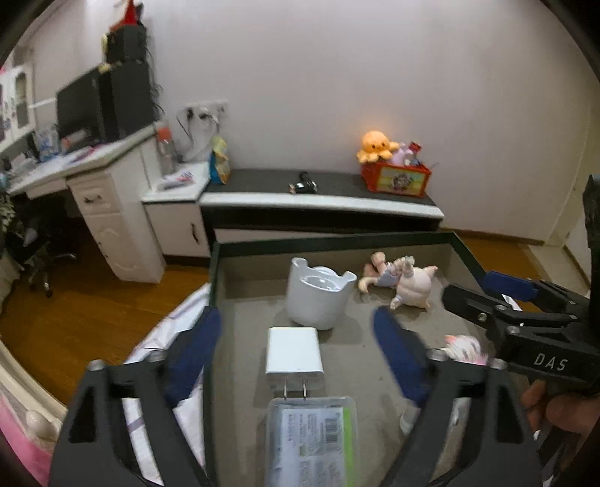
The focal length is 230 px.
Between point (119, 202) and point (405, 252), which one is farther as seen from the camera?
point (119, 202)

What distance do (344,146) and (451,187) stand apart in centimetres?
80.9

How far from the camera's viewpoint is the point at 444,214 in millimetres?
1401

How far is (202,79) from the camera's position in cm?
86.9

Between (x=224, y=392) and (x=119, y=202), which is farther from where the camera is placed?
(x=119, y=202)

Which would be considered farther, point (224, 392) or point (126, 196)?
point (126, 196)

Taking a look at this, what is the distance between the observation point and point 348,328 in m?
0.203

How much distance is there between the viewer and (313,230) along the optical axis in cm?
101.6

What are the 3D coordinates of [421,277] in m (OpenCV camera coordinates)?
(0.126, 0.031, 0.203)

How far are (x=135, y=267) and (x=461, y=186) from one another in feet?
6.720

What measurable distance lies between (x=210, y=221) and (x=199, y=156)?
1.380 ft

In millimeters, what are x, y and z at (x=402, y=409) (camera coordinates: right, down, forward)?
(90, 135, 140)

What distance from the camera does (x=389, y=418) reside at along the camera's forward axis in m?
0.136

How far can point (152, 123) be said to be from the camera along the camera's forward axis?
2.969ft

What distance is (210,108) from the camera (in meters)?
0.972

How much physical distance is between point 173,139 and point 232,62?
1.721 ft

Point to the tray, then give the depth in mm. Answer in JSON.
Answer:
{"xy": [464, 253], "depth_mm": 221}

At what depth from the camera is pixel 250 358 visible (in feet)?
0.581

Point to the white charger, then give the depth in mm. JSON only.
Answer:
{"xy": [294, 350], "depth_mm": 162}

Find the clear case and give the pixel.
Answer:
(311,442)
